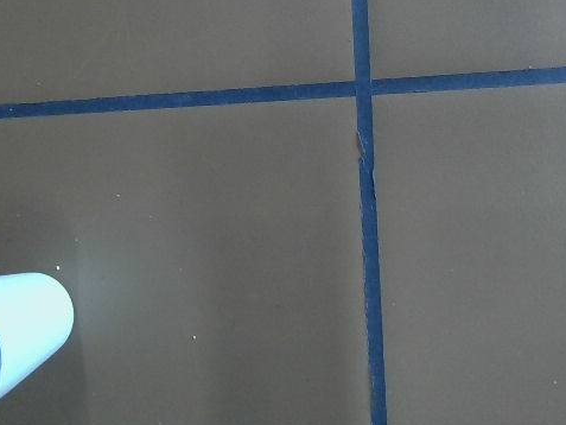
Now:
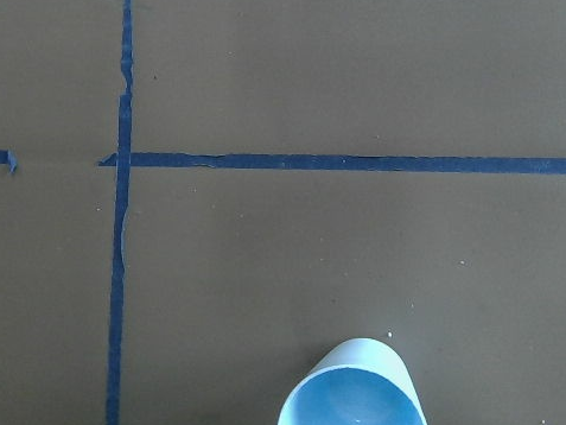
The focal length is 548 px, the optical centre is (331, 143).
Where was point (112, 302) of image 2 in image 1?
out of view
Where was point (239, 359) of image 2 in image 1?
out of view
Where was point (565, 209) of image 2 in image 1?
[205, 138]
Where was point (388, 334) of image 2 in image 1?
[56, 267]
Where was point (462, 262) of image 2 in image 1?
[118, 196]
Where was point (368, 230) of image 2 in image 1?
[35, 172]
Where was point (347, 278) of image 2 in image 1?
[19, 218]
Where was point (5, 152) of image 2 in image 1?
out of view
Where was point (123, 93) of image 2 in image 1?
out of view
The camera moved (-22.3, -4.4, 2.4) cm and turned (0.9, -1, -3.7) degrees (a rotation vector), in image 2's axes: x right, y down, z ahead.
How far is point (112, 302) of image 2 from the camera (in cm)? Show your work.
Same point in image 1: out of view, so can't triangulate
Depth by eye ~ 37.9 cm
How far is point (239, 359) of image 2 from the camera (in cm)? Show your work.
Same point in image 1: out of view, so can't triangulate
Depth by eye ~ 36.5 cm
